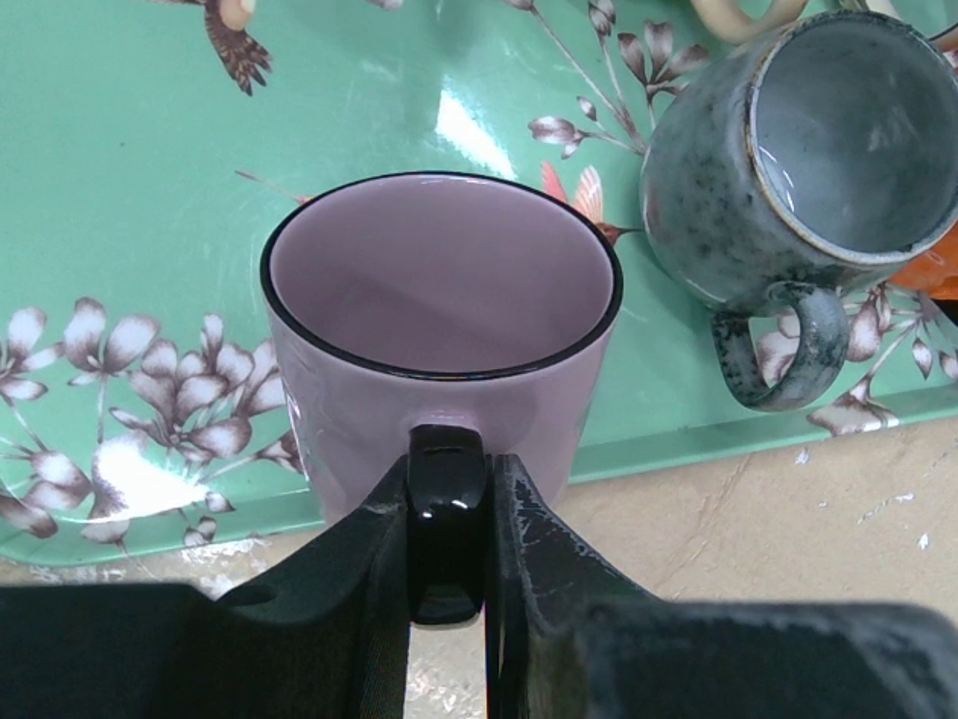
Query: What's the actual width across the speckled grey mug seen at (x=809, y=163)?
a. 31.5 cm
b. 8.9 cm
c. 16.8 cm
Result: b
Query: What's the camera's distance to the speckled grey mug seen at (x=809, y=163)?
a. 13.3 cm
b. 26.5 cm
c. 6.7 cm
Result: b
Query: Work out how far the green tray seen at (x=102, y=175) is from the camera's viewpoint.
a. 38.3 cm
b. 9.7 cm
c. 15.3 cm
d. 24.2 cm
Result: d
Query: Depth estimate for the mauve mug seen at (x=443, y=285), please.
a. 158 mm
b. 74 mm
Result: a
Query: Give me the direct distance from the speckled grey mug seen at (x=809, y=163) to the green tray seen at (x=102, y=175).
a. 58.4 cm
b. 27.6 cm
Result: b
